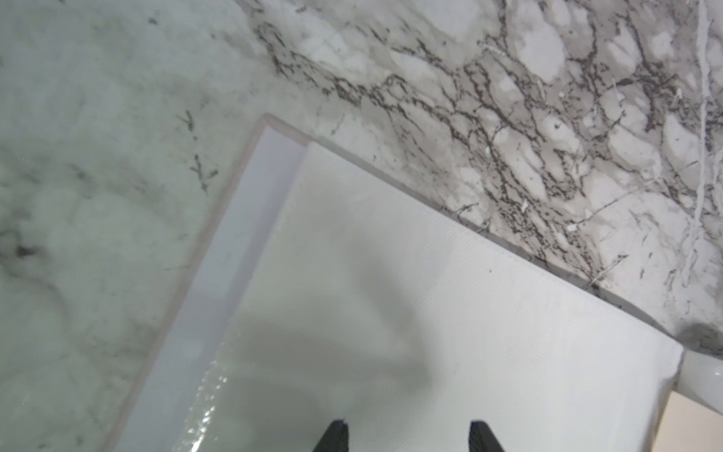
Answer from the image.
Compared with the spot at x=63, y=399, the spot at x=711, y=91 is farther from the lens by 5.0 centimeters.
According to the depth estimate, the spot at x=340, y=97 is 10.8 centimeters from the camera.
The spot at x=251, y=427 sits 9.4 centimeters from the camera.
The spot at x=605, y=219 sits 12.7 centimeters from the camera.
